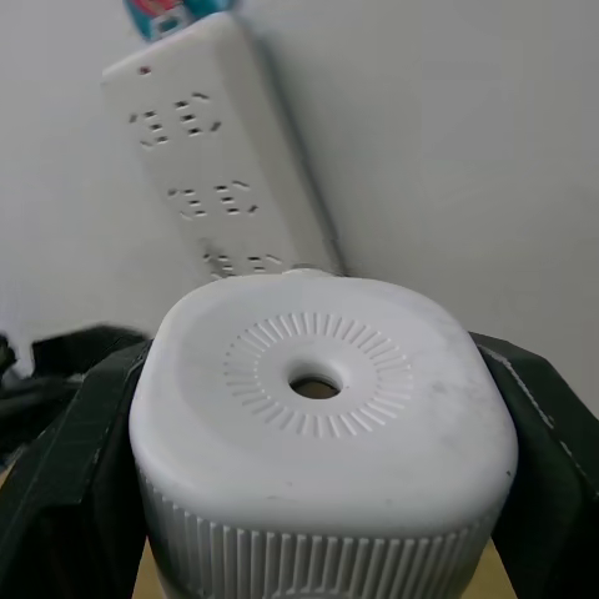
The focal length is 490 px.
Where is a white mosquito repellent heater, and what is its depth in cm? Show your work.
Location: (325, 442)
Edge pixels: (131, 436), (514, 436)
Size in the image = 514 - 131 = 383 px
Real size ≈ 5.1 cm
Depth = focal length × real size / size in the image = 490 × 5.1 / 383 = 6.5 cm
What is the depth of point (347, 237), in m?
0.261
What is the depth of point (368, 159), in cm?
22.7
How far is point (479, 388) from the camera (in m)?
0.071
